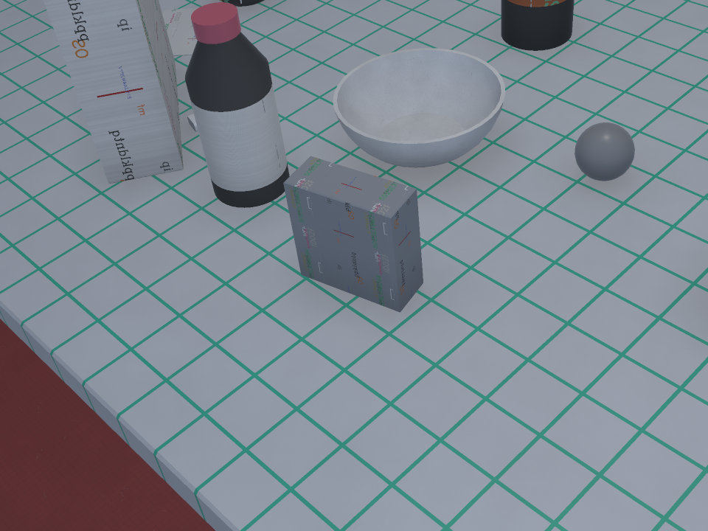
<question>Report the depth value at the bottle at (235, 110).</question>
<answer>61.2 centimeters</answer>
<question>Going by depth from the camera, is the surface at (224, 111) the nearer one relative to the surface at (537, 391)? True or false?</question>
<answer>False</answer>
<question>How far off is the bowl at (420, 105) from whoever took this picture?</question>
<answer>72.5 centimeters</answer>
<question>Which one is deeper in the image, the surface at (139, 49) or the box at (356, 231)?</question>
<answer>The surface at (139, 49)</answer>
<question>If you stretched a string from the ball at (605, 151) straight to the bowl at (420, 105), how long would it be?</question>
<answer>16.2 centimeters</answer>
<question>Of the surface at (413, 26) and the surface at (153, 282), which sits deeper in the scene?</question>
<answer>The surface at (413, 26)</answer>
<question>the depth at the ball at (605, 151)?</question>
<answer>62.1 centimeters</answer>
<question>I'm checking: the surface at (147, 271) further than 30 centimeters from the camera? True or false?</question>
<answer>True</answer>
